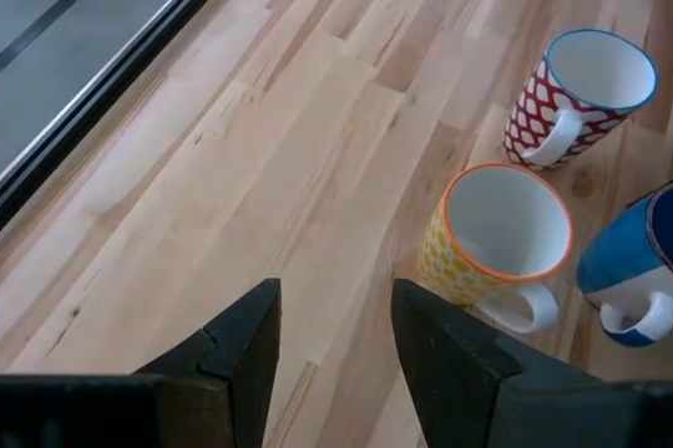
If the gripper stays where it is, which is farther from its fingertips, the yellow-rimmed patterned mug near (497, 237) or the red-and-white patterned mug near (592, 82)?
the red-and-white patterned mug
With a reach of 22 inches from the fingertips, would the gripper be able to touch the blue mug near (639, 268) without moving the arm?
yes
